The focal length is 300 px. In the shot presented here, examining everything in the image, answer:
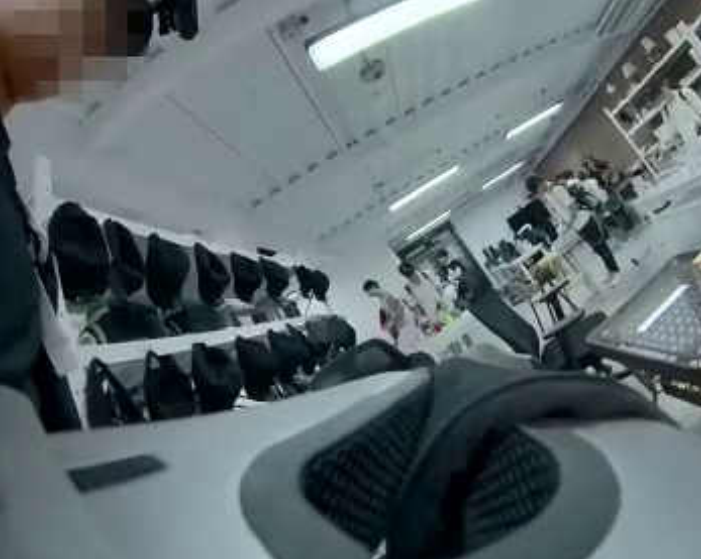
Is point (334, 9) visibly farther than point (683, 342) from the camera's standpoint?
Yes

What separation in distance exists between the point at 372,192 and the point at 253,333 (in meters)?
3.63

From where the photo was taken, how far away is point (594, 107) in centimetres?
347.4

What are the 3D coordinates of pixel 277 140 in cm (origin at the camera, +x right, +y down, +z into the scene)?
(-69.9, -121.0, 260.1)

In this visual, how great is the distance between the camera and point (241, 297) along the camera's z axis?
1516mm

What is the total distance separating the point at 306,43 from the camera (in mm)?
1404

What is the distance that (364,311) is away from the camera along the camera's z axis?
5783 millimetres

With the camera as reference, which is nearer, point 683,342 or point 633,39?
point 683,342

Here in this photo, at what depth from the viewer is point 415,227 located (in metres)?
5.04

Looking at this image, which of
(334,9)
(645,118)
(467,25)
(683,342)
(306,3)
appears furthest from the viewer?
(645,118)

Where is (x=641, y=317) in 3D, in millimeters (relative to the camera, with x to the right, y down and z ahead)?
(1006, 192, 776)

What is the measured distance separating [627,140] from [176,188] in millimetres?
6005

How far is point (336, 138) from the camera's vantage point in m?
2.97

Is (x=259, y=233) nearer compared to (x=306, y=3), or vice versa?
(x=306, y=3)

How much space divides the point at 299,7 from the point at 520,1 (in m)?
2.22

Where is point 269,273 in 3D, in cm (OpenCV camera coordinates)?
(-46.5, -2.9, 181.0)

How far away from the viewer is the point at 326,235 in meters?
5.39

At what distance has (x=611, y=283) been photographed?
2.76 m

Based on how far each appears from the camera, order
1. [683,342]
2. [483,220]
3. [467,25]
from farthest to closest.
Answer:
[483,220]
[467,25]
[683,342]

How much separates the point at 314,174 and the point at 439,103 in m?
1.64

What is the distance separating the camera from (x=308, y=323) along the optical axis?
77.35 inches

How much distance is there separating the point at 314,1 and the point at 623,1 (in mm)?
3868

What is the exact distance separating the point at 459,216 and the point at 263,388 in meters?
4.58
